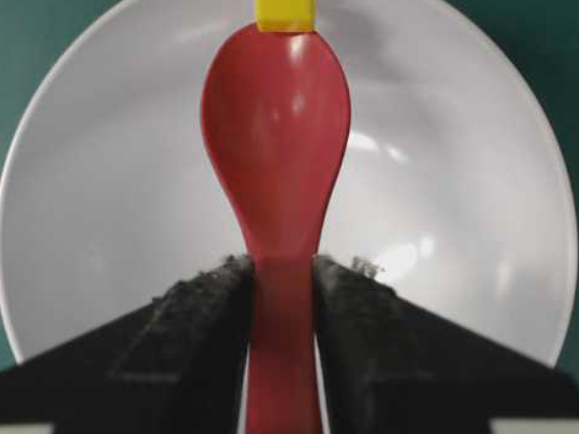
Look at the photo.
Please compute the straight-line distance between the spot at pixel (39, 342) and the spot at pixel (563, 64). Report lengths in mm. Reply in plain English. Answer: The distance is about 181 mm.
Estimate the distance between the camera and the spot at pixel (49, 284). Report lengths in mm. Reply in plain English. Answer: About 224 mm.
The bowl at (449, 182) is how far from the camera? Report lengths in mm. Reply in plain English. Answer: 236 mm or so.
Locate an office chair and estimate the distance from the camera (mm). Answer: I can't spot any office chair.
